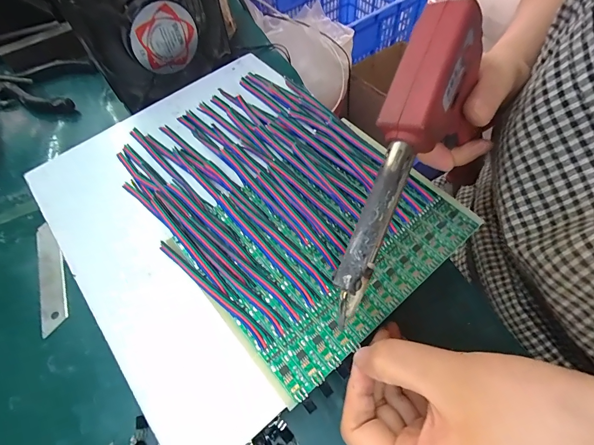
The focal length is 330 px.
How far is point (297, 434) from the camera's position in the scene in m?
0.195

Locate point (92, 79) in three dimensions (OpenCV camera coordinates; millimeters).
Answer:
(-226, -158, 370)

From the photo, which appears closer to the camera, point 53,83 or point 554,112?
point 554,112

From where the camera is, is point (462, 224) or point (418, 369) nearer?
point (418, 369)

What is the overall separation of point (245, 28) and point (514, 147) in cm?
33.4

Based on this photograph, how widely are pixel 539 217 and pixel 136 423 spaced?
26.7 centimetres

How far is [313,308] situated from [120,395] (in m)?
0.136

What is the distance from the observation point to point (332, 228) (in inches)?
8.75

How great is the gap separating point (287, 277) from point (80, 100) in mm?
313

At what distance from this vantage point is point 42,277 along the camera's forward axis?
10.05 inches

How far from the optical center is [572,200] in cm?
18.0

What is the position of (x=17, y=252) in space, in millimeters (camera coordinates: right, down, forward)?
(-224, 24, 267)

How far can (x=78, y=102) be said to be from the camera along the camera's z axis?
1.154ft

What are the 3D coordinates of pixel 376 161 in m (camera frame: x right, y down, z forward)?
(0.058, -0.045, 0.247)

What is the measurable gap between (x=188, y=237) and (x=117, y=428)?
12.2 cm

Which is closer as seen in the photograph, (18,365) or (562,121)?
(562,121)

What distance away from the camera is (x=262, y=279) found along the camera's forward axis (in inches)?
8.18

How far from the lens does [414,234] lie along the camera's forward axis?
0.714 ft

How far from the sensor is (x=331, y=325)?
0.627 feet

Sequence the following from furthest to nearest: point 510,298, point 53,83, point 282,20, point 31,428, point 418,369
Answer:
point 282,20
point 53,83
point 510,298
point 31,428
point 418,369

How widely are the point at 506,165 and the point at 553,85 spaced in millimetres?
47

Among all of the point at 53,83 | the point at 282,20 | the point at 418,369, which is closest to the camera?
the point at 418,369

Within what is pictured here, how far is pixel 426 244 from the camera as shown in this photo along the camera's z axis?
0.701 ft
